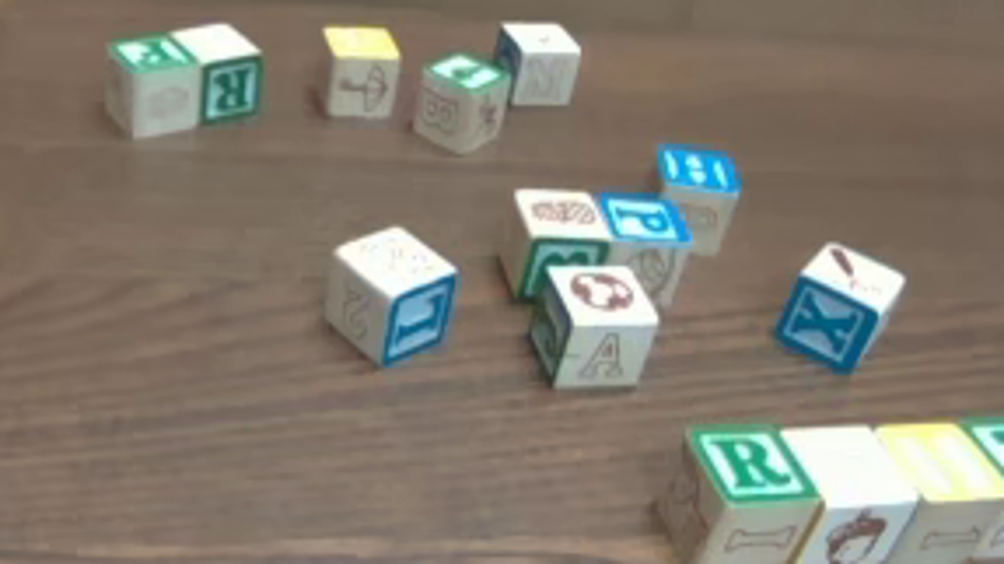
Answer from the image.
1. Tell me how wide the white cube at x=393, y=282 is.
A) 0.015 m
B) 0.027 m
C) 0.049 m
C
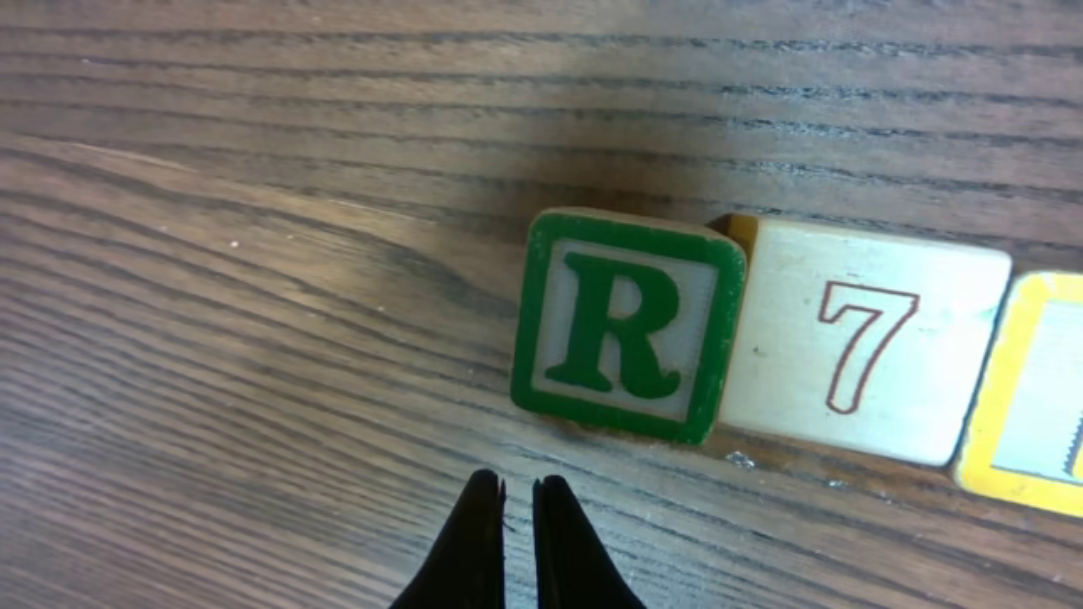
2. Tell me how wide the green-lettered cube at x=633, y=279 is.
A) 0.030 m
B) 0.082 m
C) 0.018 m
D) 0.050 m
A
